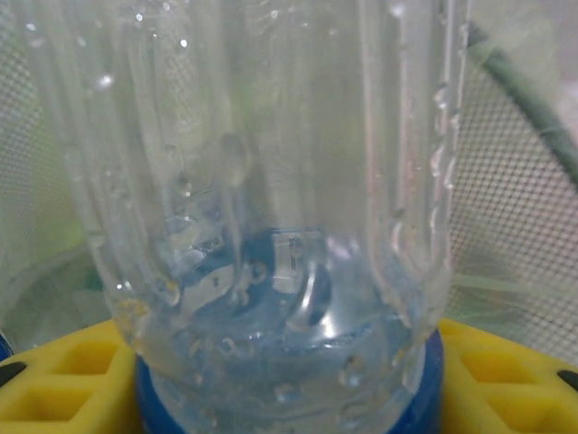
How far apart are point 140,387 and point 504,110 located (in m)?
0.164

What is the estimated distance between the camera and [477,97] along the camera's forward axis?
151 millimetres

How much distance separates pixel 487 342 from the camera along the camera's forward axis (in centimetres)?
7.2

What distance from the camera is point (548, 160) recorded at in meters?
0.147

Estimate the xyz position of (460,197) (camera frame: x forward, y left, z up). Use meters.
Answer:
(0.165, -0.079, 0.009)

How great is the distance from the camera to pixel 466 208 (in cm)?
16.5

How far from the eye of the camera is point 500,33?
14.2 centimetres

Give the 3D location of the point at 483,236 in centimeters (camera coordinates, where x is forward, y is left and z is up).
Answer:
(16.2, -8.8, -0.9)

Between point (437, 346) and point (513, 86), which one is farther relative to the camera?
point (513, 86)

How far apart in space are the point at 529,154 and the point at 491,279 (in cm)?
5.6

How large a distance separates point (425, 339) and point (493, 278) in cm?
10.8

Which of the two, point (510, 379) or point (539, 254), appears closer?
point (510, 379)

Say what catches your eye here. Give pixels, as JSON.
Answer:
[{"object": "clear bottle", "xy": [269, 181]}]

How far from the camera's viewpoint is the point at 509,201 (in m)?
0.155

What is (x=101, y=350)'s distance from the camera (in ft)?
0.234

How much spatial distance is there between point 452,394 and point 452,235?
0.124 metres

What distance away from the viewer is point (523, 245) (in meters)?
0.152
